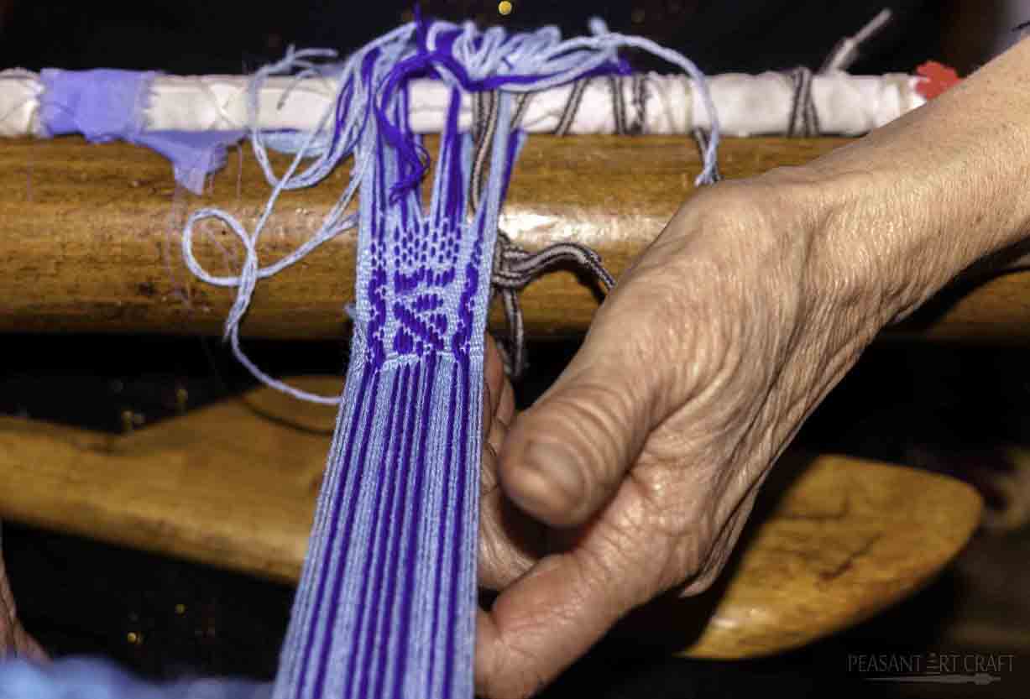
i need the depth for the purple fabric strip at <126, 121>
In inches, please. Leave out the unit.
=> 14.1
